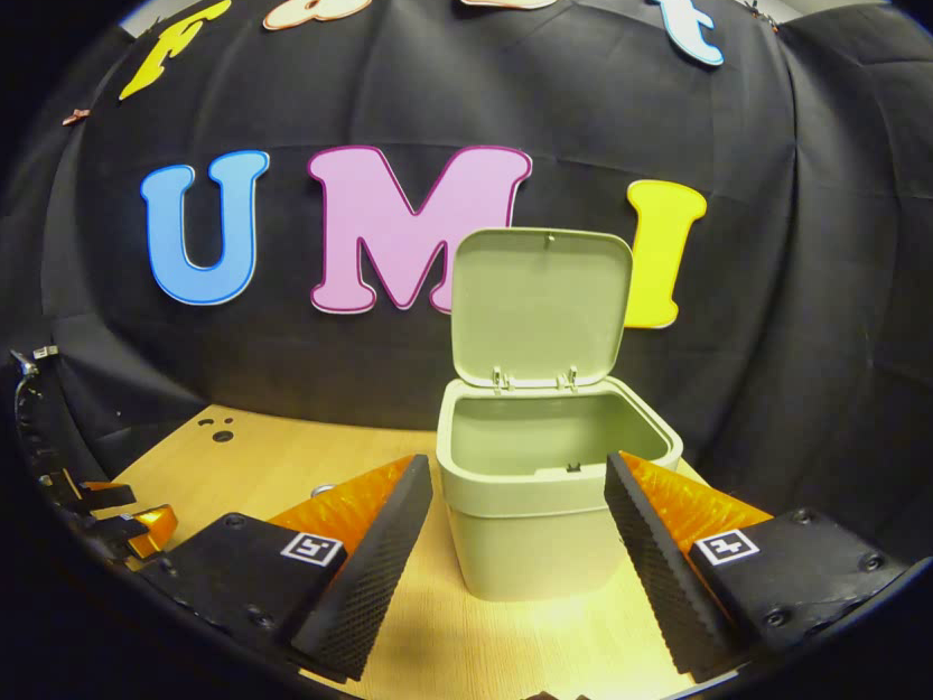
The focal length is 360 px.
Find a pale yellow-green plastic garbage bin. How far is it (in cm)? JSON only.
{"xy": [539, 412], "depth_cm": 43.1}
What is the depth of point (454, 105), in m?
0.464
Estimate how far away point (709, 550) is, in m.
0.058
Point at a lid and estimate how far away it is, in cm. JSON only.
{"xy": [539, 278], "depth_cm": 36.5}
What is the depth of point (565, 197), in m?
0.537
